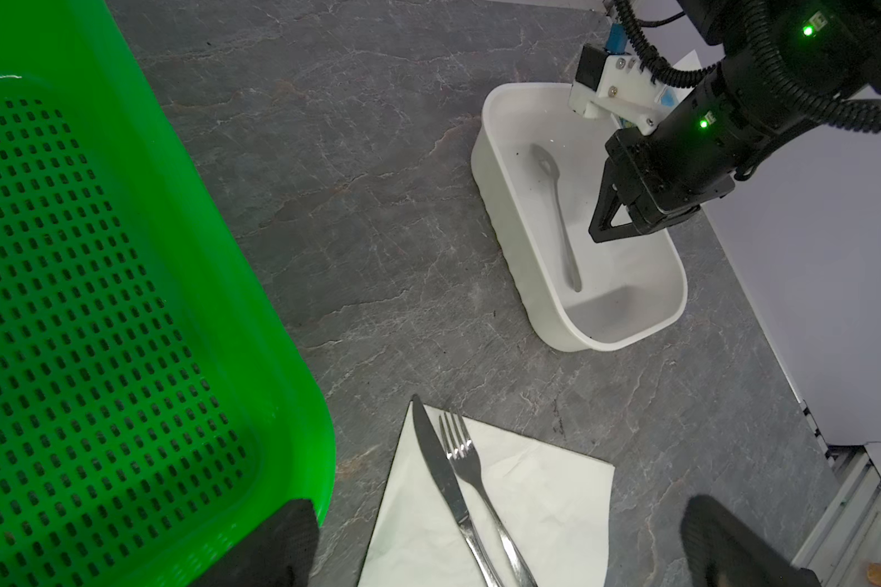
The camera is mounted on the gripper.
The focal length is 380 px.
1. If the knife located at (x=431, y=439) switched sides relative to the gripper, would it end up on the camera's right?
yes
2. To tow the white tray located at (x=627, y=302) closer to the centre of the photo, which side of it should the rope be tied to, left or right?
left
